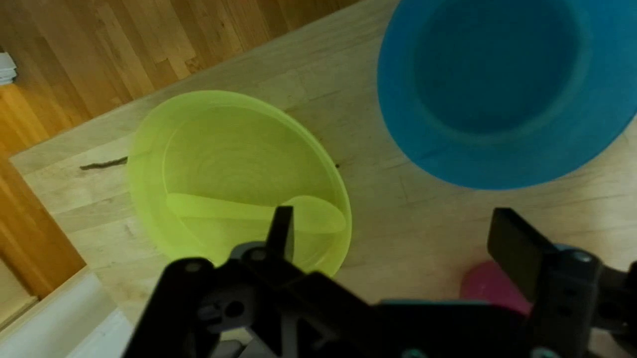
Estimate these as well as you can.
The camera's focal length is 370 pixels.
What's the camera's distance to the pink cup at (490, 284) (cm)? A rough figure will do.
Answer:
24 centimetres
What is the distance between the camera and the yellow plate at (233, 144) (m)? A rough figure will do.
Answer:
0.28 metres
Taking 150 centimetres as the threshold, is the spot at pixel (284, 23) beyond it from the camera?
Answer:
No
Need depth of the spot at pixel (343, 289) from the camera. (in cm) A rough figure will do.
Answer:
9 centimetres
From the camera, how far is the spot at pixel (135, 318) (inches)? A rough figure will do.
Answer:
16 inches
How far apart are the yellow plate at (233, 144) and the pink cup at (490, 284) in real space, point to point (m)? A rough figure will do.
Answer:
0.21 metres
